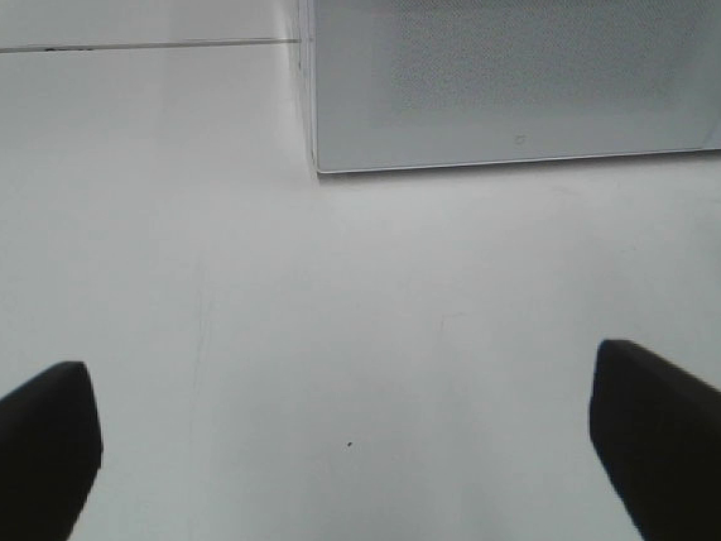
Along the camera's viewing axis, the point at <419, 417> is 38.4 centimetres out.
In this image, the depth of the point at <668, 43> is roughly 46.0 centimetres.
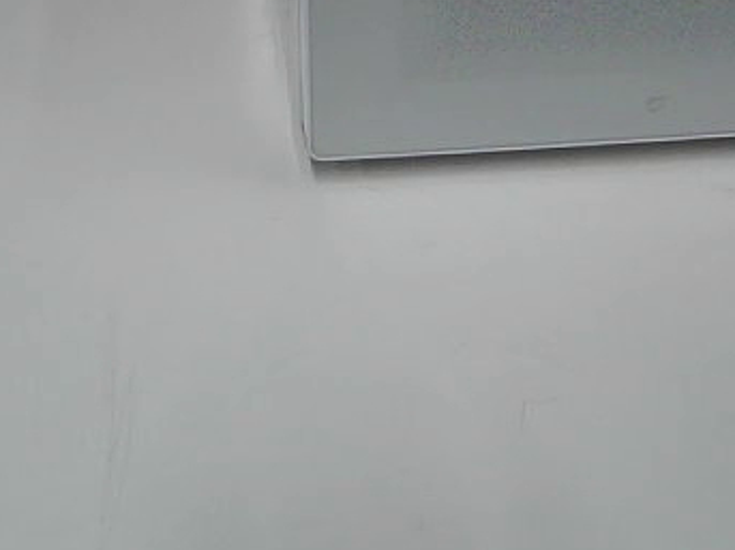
Along the camera's viewing axis, the point at <643, 334> is 45.7 centimetres out.
In this image, the depth of the point at <251, 272> is roughly 48.0 centimetres.
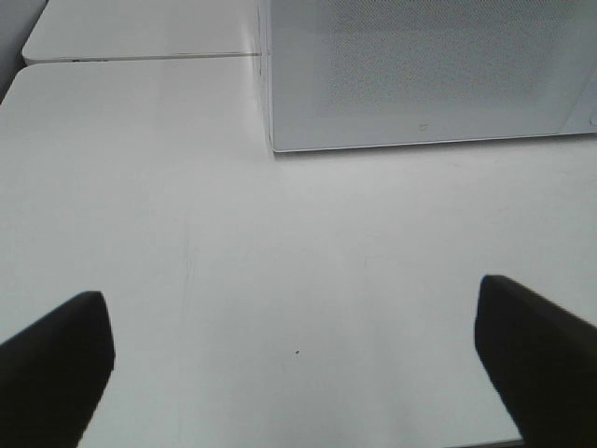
Along the camera's viewing axis, the point at <281, 134> is 49.0 centimetres out.
In this image, the depth of the point at <64, 27> is roughly 72.9 centimetres.
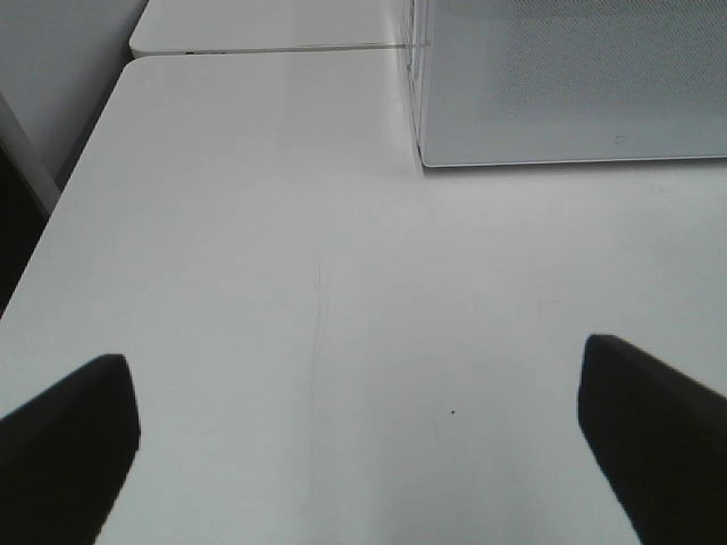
Along the camera's viewing axis, the point at <470, 486> is 35.1 centimetres out.
In this image, the depth of the point at <434, 305> is roughly 44.0 centimetres.
